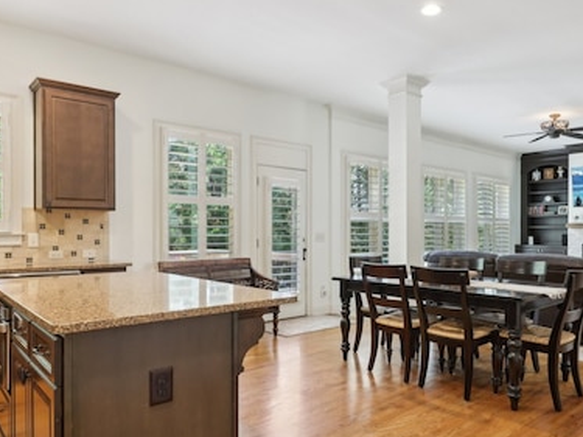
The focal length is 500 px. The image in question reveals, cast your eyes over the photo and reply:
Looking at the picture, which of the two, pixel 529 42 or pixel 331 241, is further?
pixel 331 241

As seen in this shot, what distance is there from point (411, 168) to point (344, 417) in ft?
10.7

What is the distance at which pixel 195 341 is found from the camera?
6.16 feet

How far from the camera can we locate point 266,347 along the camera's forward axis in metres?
4.95

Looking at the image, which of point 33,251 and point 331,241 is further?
point 331,241

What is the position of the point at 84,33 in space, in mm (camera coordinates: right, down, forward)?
(-1805, -1628, 4671)

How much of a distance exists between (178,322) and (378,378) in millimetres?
2410

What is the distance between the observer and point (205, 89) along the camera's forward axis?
5.73m

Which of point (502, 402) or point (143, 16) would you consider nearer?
point (502, 402)

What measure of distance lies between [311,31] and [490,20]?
1.52 metres

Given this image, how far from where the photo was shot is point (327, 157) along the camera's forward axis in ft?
22.7

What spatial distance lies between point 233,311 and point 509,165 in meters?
10.0

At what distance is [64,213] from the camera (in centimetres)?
473

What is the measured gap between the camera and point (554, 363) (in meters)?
3.03

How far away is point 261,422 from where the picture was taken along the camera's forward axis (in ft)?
10.00

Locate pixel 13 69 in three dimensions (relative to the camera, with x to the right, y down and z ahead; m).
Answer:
(-2.33, -1.25, 4.51)

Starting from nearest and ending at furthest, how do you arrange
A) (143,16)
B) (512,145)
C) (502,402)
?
(502,402) → (143,16) → (512,145)

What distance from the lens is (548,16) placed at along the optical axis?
395 centimetres

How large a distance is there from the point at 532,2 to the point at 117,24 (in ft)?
11.1

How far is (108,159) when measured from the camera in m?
4.66

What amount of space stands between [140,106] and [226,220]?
1487 millimetres

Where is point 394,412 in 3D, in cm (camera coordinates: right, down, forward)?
(66, 124, 308)

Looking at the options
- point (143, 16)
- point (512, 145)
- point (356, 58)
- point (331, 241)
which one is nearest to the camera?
point (143, 16)
